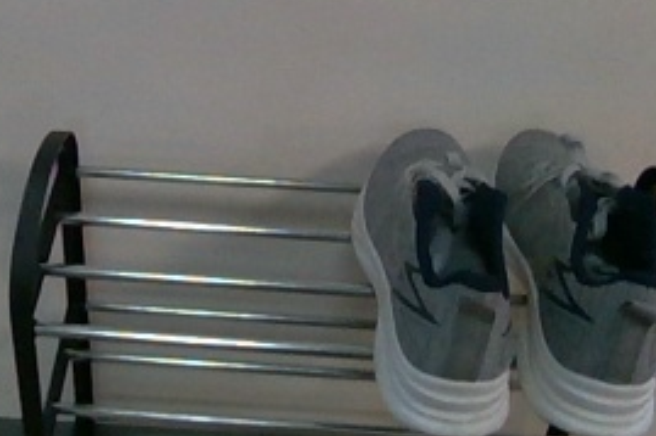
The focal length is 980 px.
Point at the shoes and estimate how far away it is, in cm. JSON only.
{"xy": [440, 293], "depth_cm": 56.8}
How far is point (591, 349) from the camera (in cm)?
56.2
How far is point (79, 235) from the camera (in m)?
0.807
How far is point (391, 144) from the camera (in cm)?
71.9
